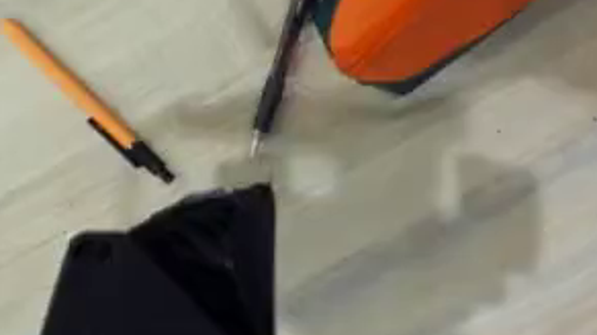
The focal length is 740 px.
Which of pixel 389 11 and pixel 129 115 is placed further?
pixel 129 115

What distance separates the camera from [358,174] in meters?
0.462

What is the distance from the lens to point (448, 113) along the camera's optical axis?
46.1cm

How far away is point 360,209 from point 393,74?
0.090 m

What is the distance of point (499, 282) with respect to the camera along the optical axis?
46.2 centimetres

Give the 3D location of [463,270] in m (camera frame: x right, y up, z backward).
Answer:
(0.101, -0.063, -0.462)

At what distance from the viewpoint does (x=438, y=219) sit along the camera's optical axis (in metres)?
0.462

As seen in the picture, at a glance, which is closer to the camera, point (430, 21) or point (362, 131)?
point (430, 21)

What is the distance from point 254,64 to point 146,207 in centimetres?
11.2

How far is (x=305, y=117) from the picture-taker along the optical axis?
1.512 ft

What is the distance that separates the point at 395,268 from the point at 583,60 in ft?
0.564

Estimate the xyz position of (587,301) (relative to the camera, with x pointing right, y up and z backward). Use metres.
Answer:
(0.176, -0.082, -0.462)

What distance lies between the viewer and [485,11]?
410 millimetres

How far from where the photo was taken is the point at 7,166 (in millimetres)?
462

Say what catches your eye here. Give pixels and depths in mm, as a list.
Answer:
- dark pen [291, 39]: 455 mm
- orange pen [82, 99]: 457 mm

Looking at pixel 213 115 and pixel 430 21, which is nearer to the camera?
pixel 430 21

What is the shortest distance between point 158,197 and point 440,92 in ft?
0.612

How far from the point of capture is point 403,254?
0.462 metres
